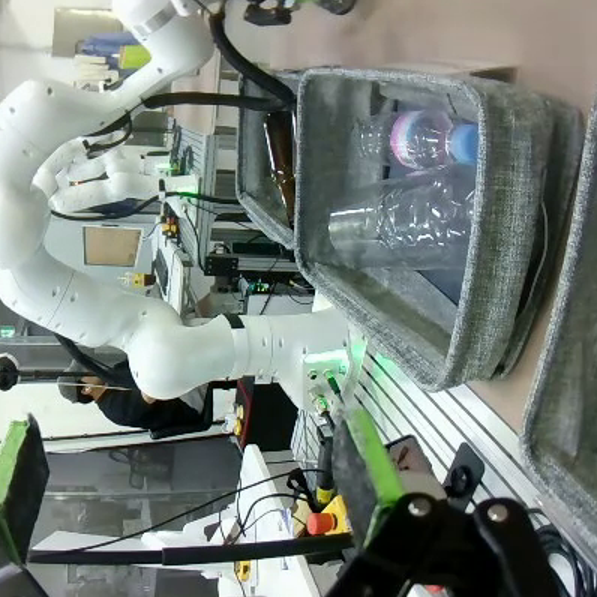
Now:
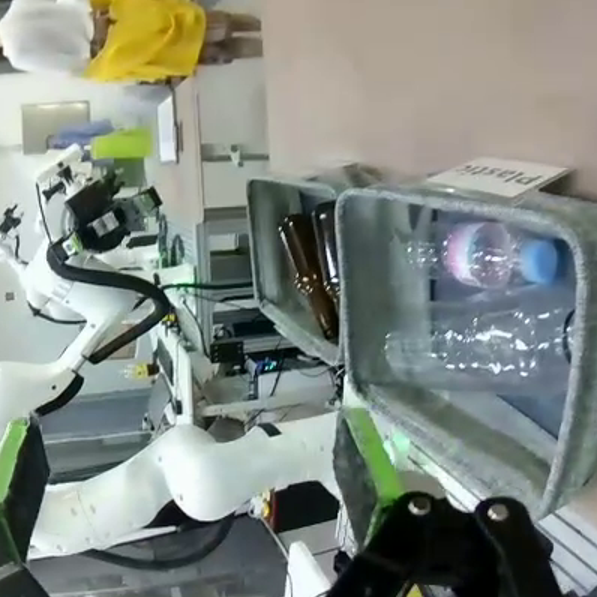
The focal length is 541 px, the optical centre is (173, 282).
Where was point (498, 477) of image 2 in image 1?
[414, 349]
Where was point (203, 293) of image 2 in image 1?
[205, 205]
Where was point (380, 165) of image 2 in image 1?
[355, 63]
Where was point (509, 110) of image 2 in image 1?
[467, 15]
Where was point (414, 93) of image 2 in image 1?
[393, 1]
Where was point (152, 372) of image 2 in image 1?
[148, 282]
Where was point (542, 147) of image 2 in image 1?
[491, 48]
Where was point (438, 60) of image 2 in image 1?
out of view
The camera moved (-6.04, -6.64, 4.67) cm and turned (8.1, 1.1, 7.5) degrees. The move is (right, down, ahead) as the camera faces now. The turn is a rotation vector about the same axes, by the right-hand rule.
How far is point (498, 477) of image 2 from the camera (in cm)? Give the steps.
Match in image 1: (414, 349)
Lens distortion: too large to triangulate
Depth by eye ≈ 35.0 cm
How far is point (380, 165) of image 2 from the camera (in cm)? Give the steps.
Match in image 1: (355, 63)
Lens distortion: too large to triangulate
Depth by eye ≈ 60.9 cm
